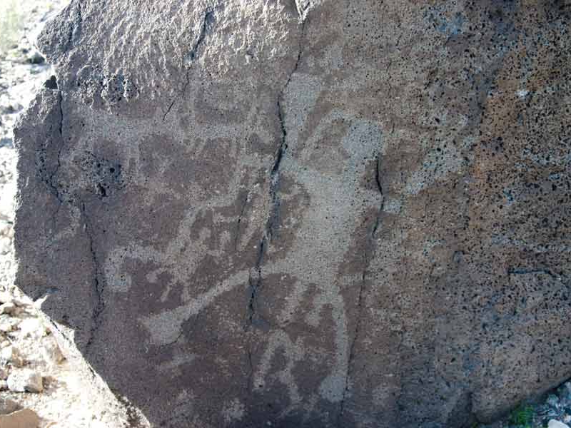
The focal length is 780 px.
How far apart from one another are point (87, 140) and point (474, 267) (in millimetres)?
1026

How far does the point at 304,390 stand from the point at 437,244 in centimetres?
54

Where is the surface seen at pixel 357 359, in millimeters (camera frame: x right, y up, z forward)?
(188, -382, 2038)

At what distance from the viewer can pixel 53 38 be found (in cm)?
199

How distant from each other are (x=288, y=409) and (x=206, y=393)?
0.23 metres

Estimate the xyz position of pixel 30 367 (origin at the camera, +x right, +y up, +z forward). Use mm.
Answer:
(-840, -504, 2581)

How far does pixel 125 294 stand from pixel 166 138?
0.42 m

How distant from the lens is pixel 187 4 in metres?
1.95

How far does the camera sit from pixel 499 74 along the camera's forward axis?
183cm

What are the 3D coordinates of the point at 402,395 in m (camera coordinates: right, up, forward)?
(0.31, -0.48, 2.05)

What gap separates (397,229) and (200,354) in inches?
24.3

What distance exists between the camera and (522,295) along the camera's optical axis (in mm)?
1980

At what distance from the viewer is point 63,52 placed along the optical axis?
1985 mm

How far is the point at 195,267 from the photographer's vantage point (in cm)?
201

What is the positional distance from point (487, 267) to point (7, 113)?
3080 mm

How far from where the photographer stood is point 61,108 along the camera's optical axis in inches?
77.7

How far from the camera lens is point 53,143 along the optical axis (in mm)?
1973

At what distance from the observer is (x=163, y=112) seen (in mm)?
1958
